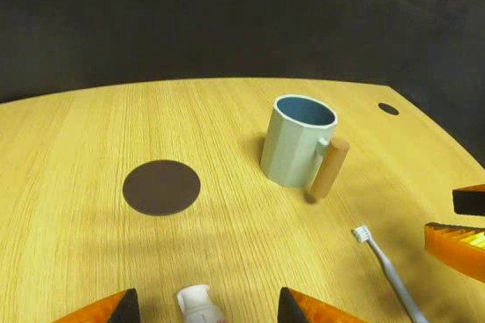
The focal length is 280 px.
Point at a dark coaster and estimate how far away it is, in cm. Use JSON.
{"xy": [163, 183], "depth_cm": 30.8}
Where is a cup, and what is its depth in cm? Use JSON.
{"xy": [304, 152], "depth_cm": 27.0}
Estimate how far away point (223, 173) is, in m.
0.326
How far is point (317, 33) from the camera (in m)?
0.451
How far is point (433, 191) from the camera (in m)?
0.315
